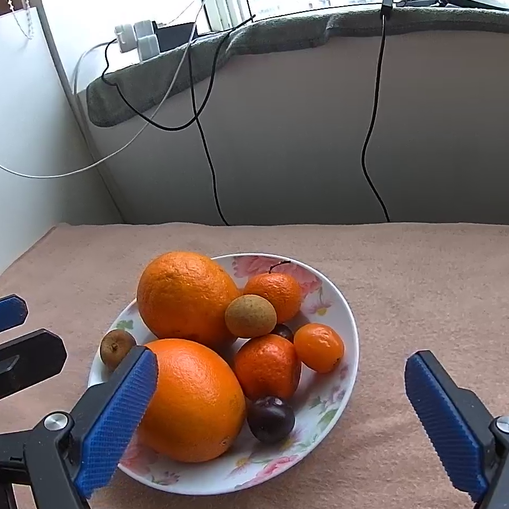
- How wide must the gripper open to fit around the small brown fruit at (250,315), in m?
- About 0.028 metres, judging by the image.
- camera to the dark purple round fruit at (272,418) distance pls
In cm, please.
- Approximately 15.1 centimetres.
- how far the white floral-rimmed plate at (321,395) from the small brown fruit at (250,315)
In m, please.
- Best guess: 0.058 metres.
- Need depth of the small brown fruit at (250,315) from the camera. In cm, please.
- Looks like 18.1 centimetres.
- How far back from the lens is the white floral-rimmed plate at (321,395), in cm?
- It's about 17.0 centimetres away.
